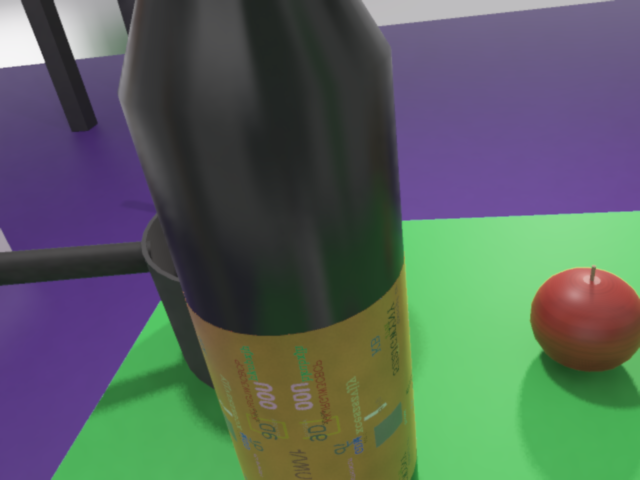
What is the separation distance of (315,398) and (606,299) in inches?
8.16

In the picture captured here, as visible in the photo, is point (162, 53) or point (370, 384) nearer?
point (162, 53)

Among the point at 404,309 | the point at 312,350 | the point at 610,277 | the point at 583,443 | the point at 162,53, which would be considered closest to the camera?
the point at 162,53

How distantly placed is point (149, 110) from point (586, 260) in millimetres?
398

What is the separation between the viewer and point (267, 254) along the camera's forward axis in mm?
165

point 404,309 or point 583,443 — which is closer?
point 404,309

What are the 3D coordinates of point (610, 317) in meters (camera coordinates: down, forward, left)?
(0.044, 0.314, -0.166)

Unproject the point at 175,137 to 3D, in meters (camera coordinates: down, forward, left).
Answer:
(-0.028, 0.151, 0.039)

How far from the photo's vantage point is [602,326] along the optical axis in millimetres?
314

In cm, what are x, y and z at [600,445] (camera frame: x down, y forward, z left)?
(11.3, 30.4, -15.5)

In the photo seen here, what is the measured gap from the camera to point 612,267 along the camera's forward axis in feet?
1.421

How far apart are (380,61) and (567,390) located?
0.267 metres

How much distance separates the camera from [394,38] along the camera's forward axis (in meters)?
4.025

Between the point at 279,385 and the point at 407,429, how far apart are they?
0.077m

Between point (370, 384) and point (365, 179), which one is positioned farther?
point (370, 384)

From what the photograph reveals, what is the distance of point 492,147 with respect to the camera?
7.260ft

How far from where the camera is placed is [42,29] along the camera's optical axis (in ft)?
9.292

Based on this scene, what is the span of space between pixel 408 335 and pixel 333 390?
0.147 feet

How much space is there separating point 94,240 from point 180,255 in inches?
77.55

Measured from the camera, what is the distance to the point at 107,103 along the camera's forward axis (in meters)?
3.563

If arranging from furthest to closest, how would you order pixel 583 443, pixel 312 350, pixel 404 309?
pixel 583 443, pixel 404 309, pixel 312 350

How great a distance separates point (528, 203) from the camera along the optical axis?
5.935 feet

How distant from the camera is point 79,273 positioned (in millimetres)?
360
